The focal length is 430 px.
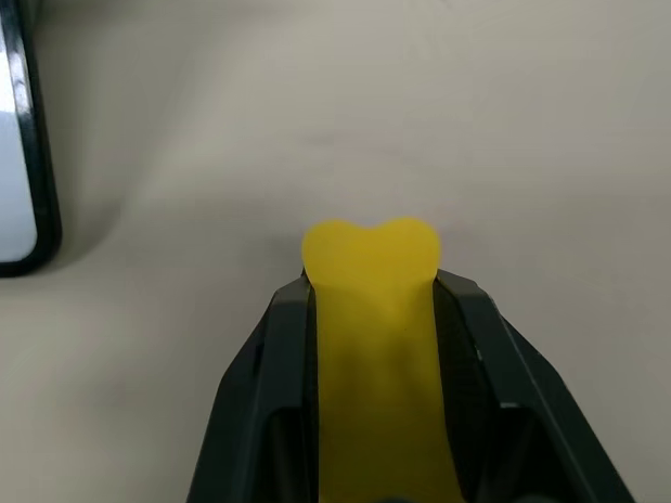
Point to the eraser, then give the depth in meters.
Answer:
(374,349), 0.087 meters

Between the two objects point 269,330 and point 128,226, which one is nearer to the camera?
point 269,330

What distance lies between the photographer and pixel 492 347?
0.07 meters

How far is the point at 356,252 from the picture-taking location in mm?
95

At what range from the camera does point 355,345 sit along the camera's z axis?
0.09m

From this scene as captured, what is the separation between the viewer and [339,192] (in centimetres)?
12.1

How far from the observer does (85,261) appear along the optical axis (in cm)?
10.3

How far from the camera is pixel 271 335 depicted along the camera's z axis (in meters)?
0.07

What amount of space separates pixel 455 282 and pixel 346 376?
0.03 meters

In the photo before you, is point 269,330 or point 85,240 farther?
point 85,240

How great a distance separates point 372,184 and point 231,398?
3.02 inches

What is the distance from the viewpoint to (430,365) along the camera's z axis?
0.282 feet

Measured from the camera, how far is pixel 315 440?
0.221ft

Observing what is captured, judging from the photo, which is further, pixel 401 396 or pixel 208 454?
pixel 401 396

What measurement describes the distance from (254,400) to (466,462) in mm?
37

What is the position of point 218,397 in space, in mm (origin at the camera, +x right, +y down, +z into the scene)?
(-18, 22, 64)

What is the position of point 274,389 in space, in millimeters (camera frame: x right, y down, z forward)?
(-9, 20, 63)

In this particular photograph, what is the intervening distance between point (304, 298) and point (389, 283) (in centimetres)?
2.1
